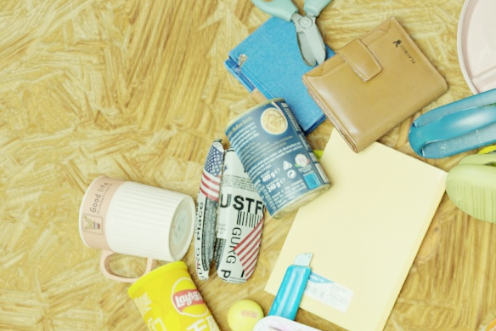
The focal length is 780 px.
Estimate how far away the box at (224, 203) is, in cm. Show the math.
Edge pixels: (219, 140), (206, 279)
True size ~ 16.0 cm
Size in the image = sqrt((219 - 206)**2 + (279 - 140)**2) = 140 px
Depth = focal length * true size / size in the image = 780 * 16.0 / 140 = 89.1 cm
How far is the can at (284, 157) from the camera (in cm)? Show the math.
Edge pixels: (249, 109), (303, 205)
True size ~ 11.9 cm
Size in the image = sqrt((303 - 249)**2 + (205 - 109)**2) = 110 px
Depth = focal length * true size / size in the image = 780 * 11.9 / 110 = 84.4 cm
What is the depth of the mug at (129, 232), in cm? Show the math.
Edge pixels: (77, 226), (193, 226)
True size ~ 13.2 cm
Size in the image = 193 - 77 = 116 px
Depth = focal length * true size / size in the image = 780 * 13.2 / 116 = 88.8 cm
